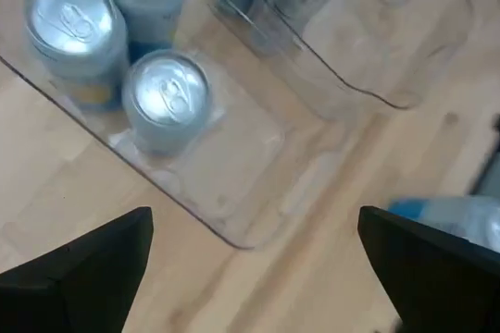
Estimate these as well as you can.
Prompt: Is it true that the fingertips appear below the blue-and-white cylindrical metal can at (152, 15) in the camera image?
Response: yes

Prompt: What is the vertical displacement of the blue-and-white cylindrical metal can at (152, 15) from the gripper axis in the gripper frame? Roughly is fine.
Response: 87 millimetres up

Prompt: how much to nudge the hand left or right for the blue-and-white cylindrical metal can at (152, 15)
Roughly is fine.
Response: 65 millimetres to the left

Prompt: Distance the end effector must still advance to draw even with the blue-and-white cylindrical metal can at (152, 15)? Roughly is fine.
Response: 144 millimetres

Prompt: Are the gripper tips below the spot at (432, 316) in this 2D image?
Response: no

